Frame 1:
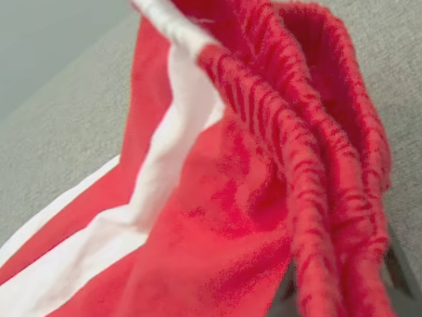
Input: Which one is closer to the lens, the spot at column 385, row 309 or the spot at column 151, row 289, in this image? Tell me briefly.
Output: The spot at column 385, row 309 is closest.
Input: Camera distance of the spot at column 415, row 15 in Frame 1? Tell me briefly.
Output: The spot at column 415, row 15 in Frame 1 sits about 16.3 cm away.
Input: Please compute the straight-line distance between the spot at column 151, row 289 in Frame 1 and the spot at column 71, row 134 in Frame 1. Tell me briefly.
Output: I get 18.3 cm.
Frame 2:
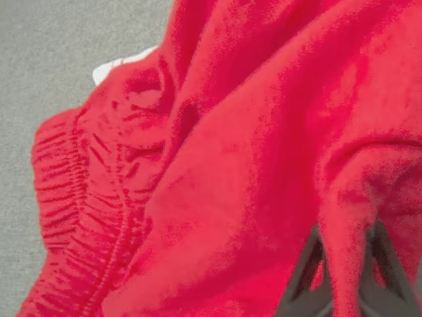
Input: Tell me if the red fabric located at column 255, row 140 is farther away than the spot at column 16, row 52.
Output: No.
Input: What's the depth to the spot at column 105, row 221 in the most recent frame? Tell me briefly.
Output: Approximately 14.8 cm.
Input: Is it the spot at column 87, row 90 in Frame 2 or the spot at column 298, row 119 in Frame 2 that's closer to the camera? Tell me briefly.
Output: The spot at column 298, row 119 in Frame 2, I think.
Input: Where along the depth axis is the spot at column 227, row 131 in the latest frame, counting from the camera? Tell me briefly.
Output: That's 10.5 cm.
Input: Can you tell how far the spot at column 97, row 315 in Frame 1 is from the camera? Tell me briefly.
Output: The depth is 19.1 cm.
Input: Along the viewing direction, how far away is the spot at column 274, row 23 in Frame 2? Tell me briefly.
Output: Estimated at 10.5 cm.
